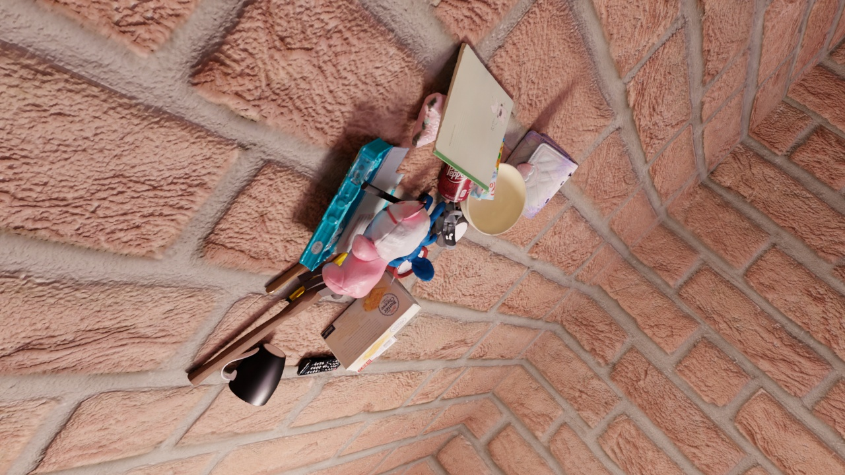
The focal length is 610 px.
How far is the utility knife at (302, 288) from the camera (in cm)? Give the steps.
Edge pixels: (289, 301), (346, 253)
True size across the line of sight ~ 14.2 cm
Size in the image = sqrt((346 - 289)**2 + (301 - 253)**2) = 75 px
Depth = focal length * true size / size in the image = 610 * 14.2 / 75 = 115.5 cm
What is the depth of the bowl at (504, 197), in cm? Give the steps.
Edge pixels: (521, 174), (470, 225)
True size across the line of sight ~ 15.1 cm
Size in the image = sqrt((521 - 470)**2 + (225 - 174)**2) = 72 px
Depth = focal length * true size / size in the image = 610 * 15.1 / 72 = 127.9 cm
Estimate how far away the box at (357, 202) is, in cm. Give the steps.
Edge pixels: (384, 141), (310, 270)
True size across the line of sight ~ 24.8 cm
Size in the image = sqrt((384 - 310)**2 + (270 - 141)**2) = 149 px
Depth = focal length * true size / size in the image = 610 * 24.8 / 149 = 101.5 cm
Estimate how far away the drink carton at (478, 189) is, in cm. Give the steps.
Edge pixels: (503, 137), (491, 199)
True size across the line of sight ~ 12.3 cm
Size in the image = sqrt((503 - 491)**2 + (199 - 137)**2) = 63 px
Depth = focal length * true size / size in the image = 610 * 12.3 / 63 = 119.1 cm
